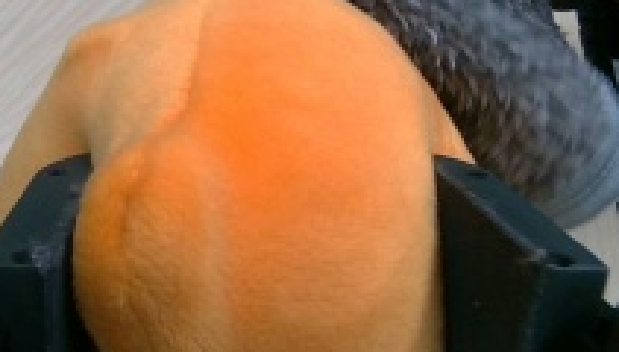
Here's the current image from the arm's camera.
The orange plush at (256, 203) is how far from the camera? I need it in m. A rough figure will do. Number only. 0.08
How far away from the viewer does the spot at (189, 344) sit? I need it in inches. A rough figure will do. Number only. 3
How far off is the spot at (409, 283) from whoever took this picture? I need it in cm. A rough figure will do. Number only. 8
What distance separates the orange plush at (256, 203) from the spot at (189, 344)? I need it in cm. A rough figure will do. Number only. 2
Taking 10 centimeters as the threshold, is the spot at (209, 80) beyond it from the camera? No
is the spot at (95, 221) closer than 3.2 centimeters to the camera No
